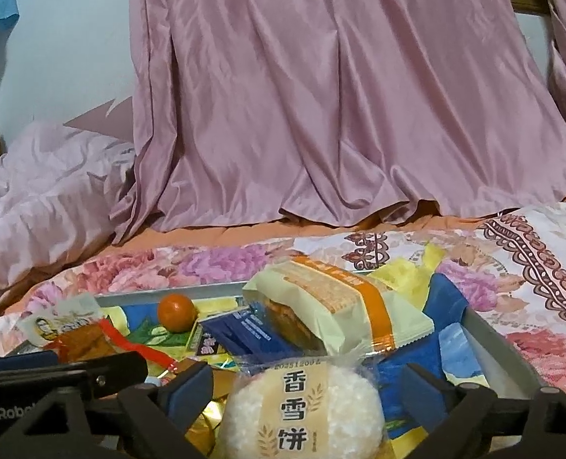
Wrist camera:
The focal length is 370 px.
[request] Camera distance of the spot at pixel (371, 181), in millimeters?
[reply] I'd say 677 millimeters.
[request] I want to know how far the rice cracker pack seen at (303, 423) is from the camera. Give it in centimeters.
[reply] Its depth is about 10.7 centimeters.
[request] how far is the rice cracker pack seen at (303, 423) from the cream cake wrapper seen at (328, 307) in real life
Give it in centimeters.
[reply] 10.9 centimeters
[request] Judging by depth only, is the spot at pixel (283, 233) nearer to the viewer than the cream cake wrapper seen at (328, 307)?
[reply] no
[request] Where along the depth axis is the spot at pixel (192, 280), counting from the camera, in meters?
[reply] Somewhere near 0.422 meters.
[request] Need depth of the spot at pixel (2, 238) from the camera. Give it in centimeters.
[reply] Roughly 56.1 centimeters.
